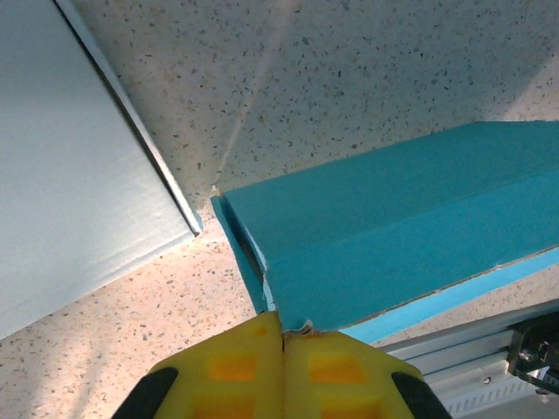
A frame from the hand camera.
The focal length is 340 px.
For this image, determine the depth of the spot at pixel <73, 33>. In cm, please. 14.2 cm.
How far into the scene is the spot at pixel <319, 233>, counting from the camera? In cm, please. 12.7 cm.
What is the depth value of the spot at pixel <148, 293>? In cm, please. 22.7 cm.
